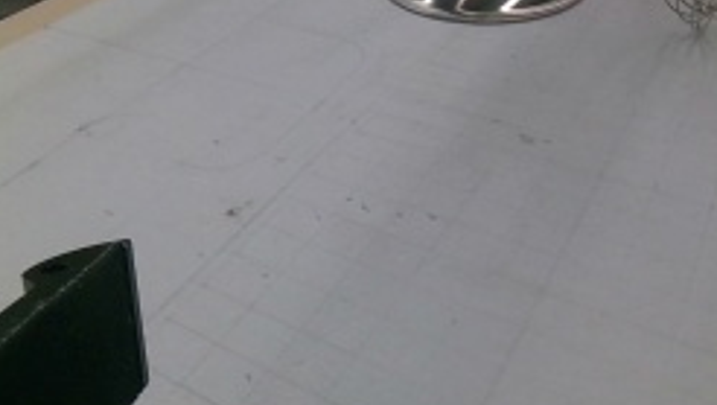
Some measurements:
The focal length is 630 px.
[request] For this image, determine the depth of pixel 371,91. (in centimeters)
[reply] Approx. 35.8 centimeters.
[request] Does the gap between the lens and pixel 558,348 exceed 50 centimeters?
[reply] No.
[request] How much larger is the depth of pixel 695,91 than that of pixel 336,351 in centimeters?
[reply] Approx. 11.5 centimeters.
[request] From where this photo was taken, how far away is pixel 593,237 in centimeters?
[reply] Approx. 26.0 centimeters.
